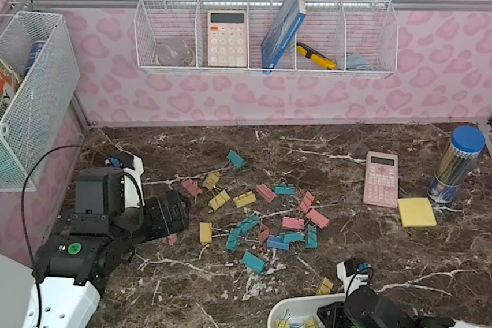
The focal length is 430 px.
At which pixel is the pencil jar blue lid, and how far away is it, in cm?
(466, 143), 91.3 cm
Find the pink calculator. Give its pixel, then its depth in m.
(380, 180), 1.082 m
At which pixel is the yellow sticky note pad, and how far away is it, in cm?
(414, 213), 103.5 cm
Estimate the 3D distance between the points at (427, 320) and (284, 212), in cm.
45.6
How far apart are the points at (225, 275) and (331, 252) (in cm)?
24.4
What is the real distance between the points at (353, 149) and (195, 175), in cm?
42.9
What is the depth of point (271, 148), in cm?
117.7
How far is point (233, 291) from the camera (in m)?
0.920
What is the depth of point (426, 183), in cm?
109.2
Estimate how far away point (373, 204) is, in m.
1.055
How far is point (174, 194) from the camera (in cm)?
68.7
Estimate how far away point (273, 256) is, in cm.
97.0
